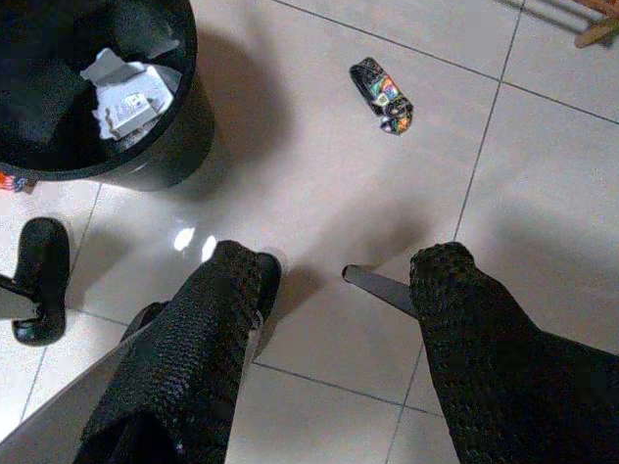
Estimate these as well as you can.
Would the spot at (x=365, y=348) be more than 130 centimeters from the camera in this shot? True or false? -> False.
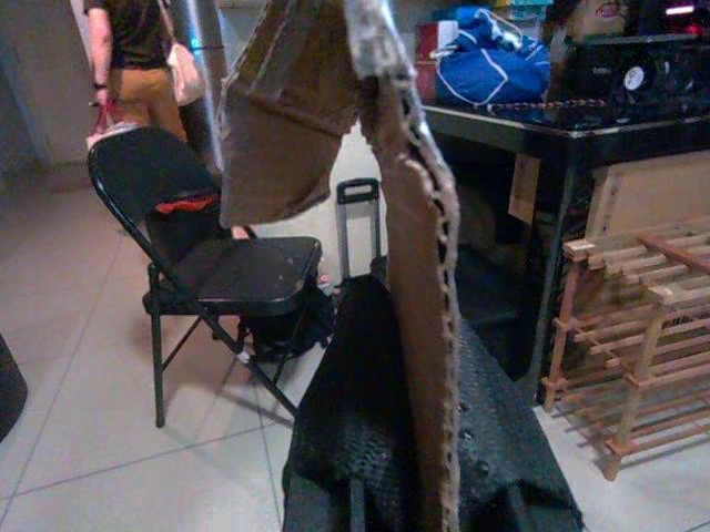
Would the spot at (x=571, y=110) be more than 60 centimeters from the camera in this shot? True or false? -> True.
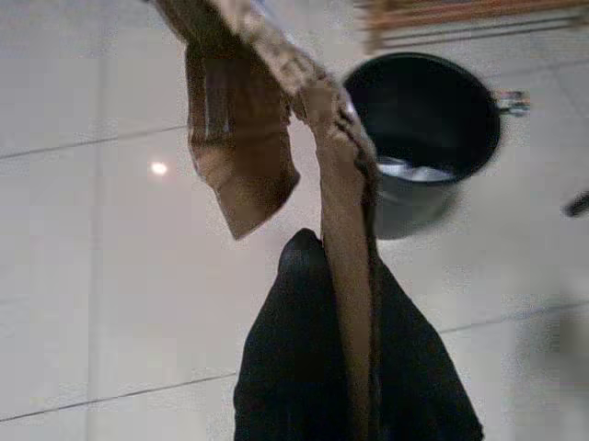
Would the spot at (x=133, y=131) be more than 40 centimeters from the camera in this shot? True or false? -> True.
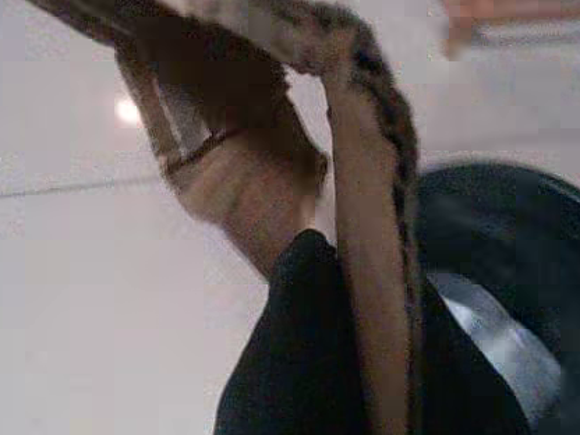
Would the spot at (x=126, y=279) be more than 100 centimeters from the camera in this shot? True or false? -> False.
